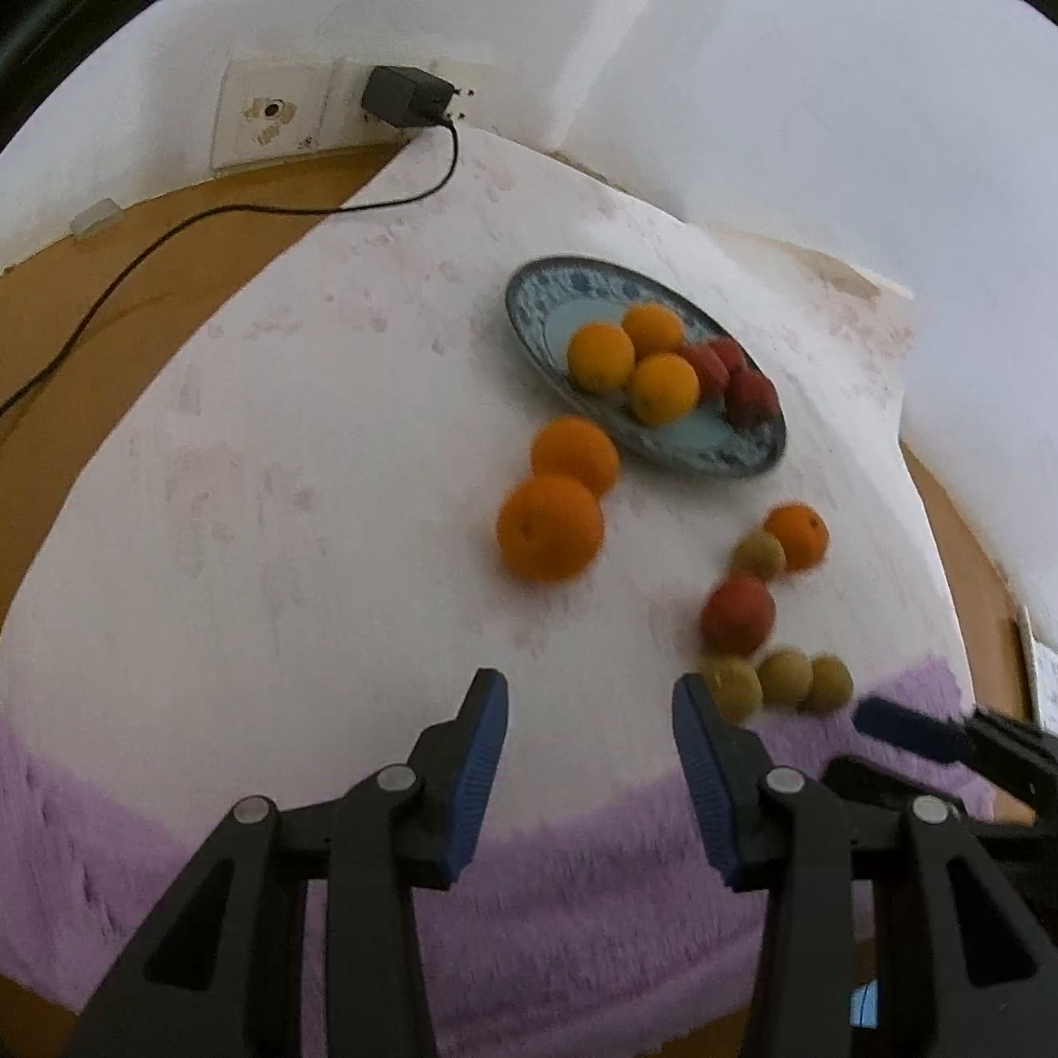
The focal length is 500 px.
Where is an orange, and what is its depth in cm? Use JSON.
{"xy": [551, 519], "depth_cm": 14.9}
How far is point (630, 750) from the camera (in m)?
0.155
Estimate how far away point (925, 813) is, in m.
0.062
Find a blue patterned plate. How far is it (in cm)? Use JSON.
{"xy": [551, 295], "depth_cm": 25.4}
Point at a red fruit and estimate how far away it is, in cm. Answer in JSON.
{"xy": [736, 622], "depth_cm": 17.5}
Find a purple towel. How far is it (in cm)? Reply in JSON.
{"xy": [592, 934], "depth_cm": 10.5}
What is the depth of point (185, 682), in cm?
10.1
